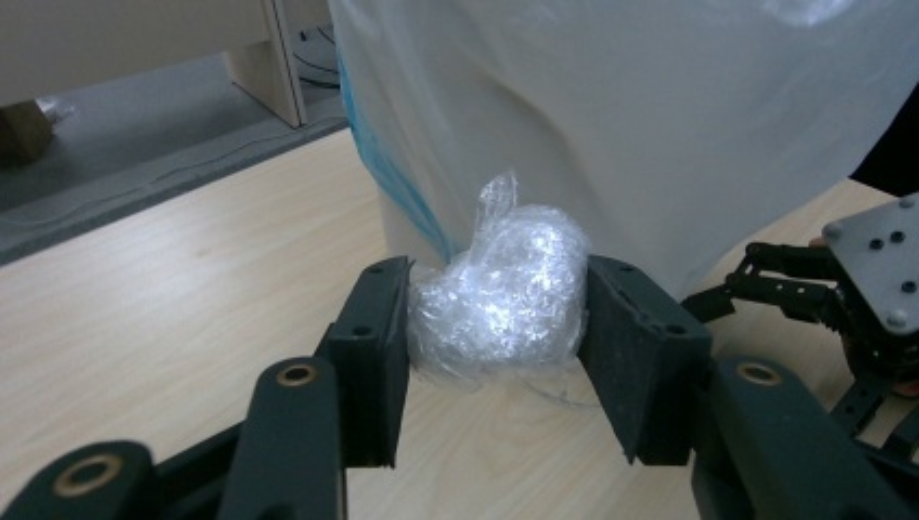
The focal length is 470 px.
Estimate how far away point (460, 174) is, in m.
0.202
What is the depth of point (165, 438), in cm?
25.7
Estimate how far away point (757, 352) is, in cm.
31.3
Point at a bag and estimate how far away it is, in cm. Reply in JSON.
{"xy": [653, 111], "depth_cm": 14.3}
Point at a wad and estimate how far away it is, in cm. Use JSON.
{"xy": [499, 293], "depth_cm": 9.7}
